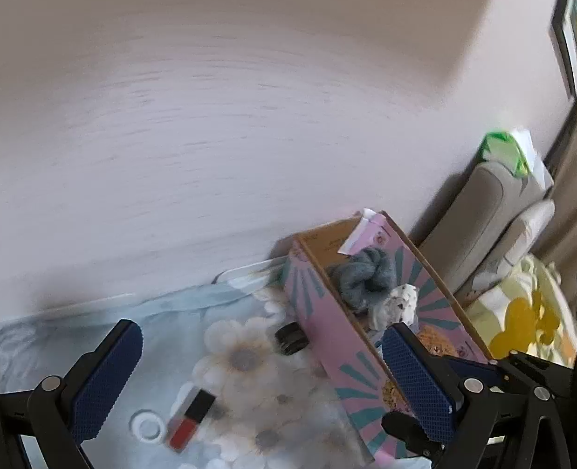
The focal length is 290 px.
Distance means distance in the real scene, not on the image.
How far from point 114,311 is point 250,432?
0.749 ft

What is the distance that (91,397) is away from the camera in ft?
0.20

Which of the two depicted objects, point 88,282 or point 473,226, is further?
point 473,226

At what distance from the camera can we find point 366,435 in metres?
0.29

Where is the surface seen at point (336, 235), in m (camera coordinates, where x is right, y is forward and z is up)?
(0.074, 0.437, -0.001)

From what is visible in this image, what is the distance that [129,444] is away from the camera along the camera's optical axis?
0.23 meters

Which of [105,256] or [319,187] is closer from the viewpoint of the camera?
[105,256]

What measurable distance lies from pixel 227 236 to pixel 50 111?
0.25 m

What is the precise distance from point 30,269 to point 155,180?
190 mm

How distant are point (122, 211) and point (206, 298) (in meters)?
0.17

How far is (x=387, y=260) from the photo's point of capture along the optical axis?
31.7cm

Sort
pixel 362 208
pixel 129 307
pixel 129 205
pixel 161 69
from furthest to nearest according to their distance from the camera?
pixel 362 208
pixel 129 307
pixel 129 205
pixel 161 69

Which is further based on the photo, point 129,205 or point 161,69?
point 129,205

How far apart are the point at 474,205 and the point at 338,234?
0.887ft

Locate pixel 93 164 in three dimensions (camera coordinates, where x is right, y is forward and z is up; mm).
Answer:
(-171, 208, 66)

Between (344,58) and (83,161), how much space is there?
269 millimetres

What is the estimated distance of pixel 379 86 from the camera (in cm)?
29.6

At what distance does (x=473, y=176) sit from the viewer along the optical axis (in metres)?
0.45

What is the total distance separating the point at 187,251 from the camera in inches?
13.36

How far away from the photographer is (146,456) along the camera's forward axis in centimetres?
22.2

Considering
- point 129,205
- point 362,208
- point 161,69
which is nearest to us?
point 161,69

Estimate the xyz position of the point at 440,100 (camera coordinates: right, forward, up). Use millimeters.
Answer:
(230, 354, 201)

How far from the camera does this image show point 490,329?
0.56m
